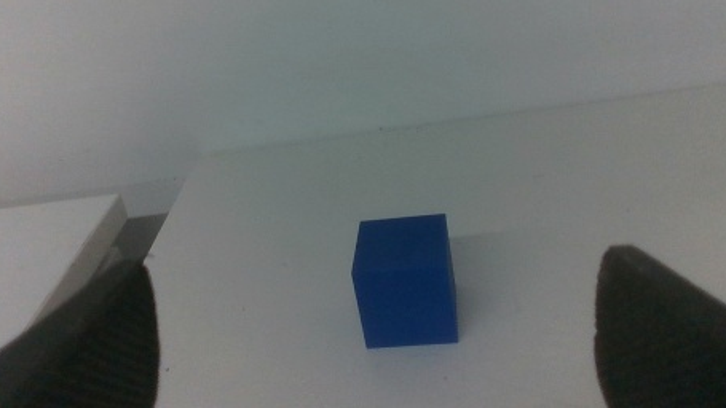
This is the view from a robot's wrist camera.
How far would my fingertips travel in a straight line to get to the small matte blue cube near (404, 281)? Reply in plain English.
The distance from the fingertips to the small matte blue cube near (404, 281) is 25.9 centimetres.
